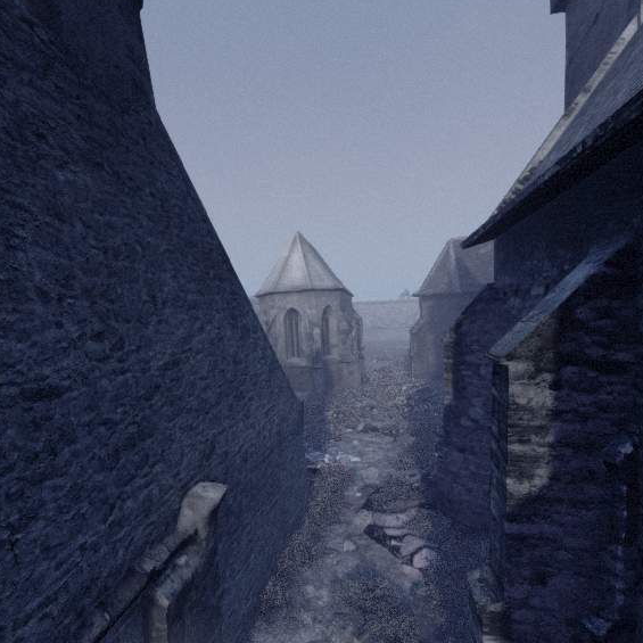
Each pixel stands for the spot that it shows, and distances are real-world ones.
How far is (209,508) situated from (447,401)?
21.2 ft

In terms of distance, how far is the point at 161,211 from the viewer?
459 centimetres

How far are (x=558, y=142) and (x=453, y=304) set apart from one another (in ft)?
72.6

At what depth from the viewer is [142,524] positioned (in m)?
3.96

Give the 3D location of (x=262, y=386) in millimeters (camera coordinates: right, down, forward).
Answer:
(-1252, 1364, 7479)

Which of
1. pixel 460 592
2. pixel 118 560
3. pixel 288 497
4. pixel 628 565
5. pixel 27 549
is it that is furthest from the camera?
pixel 288 497

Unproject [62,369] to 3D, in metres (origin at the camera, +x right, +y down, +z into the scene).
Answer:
(-2.25, 0.42, 3.02)

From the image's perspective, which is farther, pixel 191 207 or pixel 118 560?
pixel 191 207

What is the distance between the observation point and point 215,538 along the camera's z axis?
197 inches

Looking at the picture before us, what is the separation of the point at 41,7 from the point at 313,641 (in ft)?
29.6

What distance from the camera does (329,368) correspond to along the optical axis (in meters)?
26.0

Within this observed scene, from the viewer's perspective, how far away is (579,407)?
3964 millimetres

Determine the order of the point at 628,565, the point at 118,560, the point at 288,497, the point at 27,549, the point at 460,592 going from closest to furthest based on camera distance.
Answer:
the point at 27,549, the point at 118,560, the point at 628,565, the point at 460,592, the point at 288,497

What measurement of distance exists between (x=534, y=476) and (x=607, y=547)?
3.29 ft

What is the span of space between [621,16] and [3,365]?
39.8 feet

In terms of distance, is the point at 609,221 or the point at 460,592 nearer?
the point at 609,221

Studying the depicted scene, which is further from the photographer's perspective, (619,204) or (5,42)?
(619,204)

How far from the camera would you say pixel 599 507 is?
394 cm

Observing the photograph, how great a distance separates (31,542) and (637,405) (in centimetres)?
561

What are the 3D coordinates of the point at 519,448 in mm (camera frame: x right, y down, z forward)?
(2161, 1410, 4063)

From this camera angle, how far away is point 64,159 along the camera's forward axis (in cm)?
320

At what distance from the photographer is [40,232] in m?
2.90

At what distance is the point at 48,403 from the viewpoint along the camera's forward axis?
2.86 meters
